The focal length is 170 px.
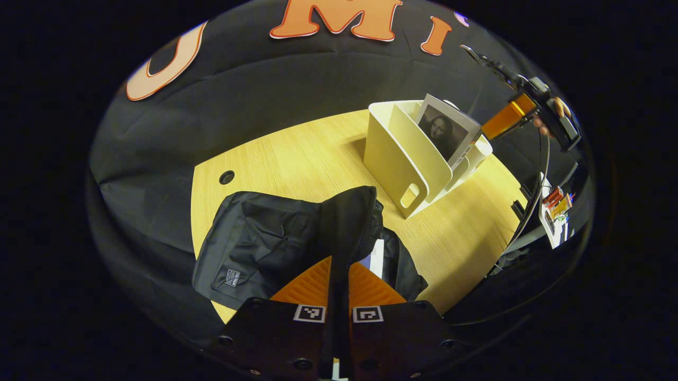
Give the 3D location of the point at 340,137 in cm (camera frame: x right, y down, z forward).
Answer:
(1.3, -22.7, 56.2)

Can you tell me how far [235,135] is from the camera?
0.488 meters

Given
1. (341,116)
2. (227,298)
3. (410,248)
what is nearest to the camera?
(227,298)

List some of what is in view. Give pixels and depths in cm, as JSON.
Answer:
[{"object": "portrait cover", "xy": [445, 132], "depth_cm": 32.2}, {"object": "wooden table", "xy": [296, 159], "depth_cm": 50.9}, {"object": "black schoolbag", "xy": [254, 248], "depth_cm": 32.4}, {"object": "white bookshelf", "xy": [394, 164], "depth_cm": 35.3}]

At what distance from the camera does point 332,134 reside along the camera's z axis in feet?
1.874

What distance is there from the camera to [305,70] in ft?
1.200

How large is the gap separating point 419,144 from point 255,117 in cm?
50.5

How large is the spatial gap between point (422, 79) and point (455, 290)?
0.902 metres

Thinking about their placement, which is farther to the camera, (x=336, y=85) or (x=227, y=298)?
(x=336, y=85)

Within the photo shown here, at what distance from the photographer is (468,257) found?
0.333 metres

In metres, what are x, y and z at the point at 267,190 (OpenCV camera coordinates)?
(-0.196, -0.012, 0.449)

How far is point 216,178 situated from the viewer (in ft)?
1.573

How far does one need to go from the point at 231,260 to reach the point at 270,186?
0.835ft

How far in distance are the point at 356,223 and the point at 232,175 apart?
1.632 feet

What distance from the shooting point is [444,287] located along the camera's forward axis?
298mm

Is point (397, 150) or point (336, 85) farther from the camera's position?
point (336, 85)

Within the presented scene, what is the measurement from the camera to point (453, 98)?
0.706 metres

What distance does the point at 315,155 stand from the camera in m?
0.516
